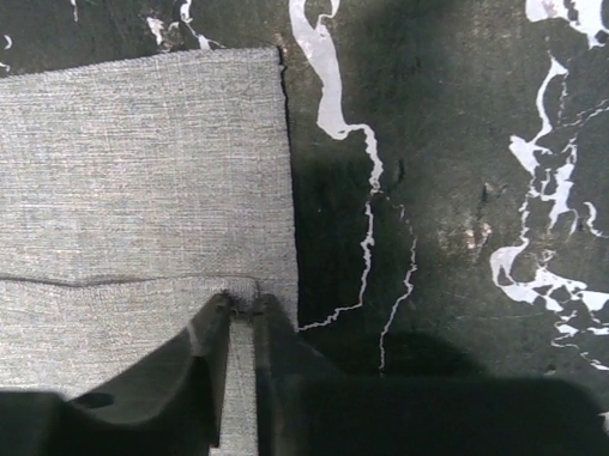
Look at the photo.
Determine whether the spot at (169, 160) is located at a distance greater than 0.06 meters from the camera.
Yes.

Determine whether the spot at (418, 92) is located at a distance greater than 0.1 meters from the camera.
Yes.

Determine whether the spot at (608, 81) is located at a distance greater than 0.07 meters from the camera.
Yes.

Determine whether the spot at (18, 396) is located at a distance greater than 0.013 meters from the camera.
Yes.

Determine whether the spot at (202, 67) is located at a distance greater than 0.066 meters from the camera.
Yes.

Determine whether the spot at (349, 344) is located at a distance greater than 0.069 meters from the camera.
Yes.

What's the depth of the spot at (589, 271) in this frame? Roughly is fine. Tell me briefly.
Roughly 0.14 meters.

Measure the spot at (418, 92) to the spot at (589, 271), straight line. Roughly is fine. Tell me briefly.
~0.06 meters

